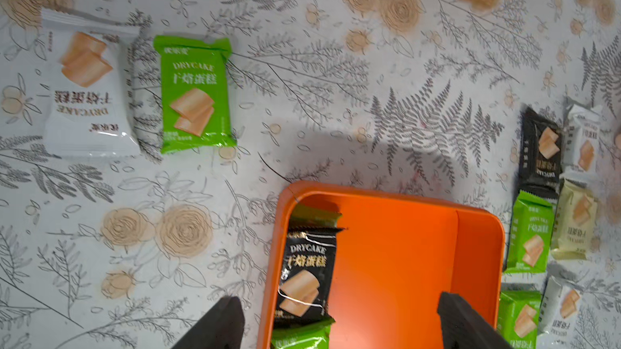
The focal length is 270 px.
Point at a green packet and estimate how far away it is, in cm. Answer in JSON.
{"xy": [193, 60], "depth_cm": 20.3}
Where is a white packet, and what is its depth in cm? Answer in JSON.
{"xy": [88, 126], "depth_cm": 18.5}
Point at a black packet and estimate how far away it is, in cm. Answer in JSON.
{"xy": [310, 243], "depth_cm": 20.6}
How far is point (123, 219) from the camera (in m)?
0.202
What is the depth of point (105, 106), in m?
0.187
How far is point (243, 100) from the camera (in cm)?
22.7
